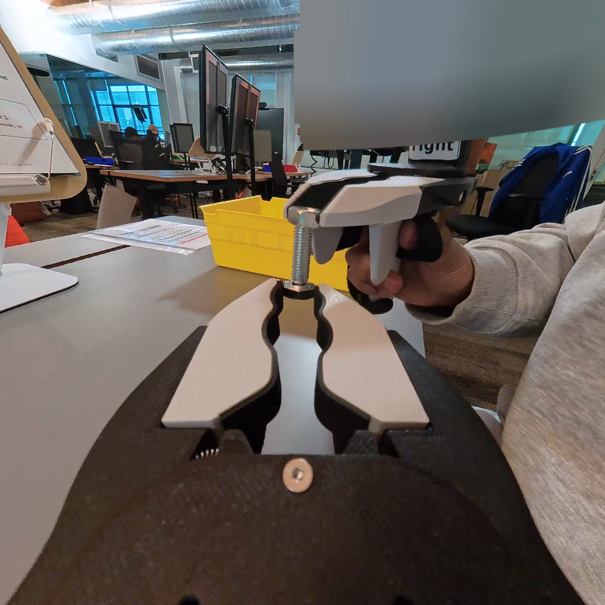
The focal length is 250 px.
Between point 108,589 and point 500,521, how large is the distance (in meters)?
0.07

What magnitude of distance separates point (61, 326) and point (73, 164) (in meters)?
0.22

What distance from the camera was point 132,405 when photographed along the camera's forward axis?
0.07 m

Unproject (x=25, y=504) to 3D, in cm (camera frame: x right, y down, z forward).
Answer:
(-15.7, 11.4, 14.3)

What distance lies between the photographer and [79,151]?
3.93 meters

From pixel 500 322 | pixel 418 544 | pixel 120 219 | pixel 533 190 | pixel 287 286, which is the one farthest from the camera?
pixel 120 219

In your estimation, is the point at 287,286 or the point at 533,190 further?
the point at 533,190

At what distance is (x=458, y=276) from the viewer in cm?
22.4

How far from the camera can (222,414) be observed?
6.5 cm

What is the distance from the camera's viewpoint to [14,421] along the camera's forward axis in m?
0.19

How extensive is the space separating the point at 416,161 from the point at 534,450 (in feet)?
0.73

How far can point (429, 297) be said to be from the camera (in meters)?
0.24

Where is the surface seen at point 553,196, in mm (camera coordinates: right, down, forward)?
(1655, -701, 1674)

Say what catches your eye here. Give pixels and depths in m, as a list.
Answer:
- hex nut (297, 290): 0.131 m
- laminated sheet (153, 234): 0.625 m
- silver bolt (301, 255): 0.127 m
- grey table (98, 320): 0.298 m
- yellow bin (242, 229): 0.402 m

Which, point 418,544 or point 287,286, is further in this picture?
point 287,286

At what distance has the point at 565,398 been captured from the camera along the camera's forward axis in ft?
0.53

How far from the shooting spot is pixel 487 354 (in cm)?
144.4

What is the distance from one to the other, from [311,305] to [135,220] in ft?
13.03
